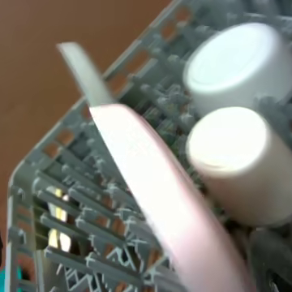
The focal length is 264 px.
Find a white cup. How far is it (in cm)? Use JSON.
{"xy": [248, 162], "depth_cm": 16.5}
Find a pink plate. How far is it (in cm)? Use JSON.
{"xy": [143, 162], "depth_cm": 17.4}
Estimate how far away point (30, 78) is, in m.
0.563
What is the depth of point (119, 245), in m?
0.323
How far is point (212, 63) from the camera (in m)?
0.280
